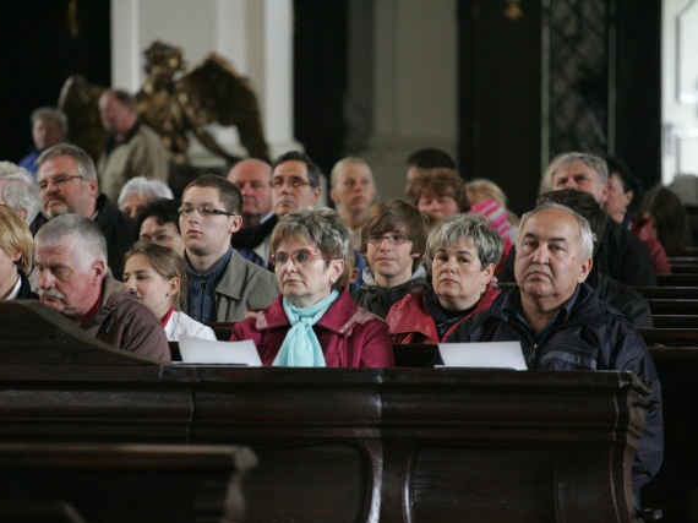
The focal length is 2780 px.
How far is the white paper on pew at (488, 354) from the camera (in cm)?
707.2
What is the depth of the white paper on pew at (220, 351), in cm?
728.3
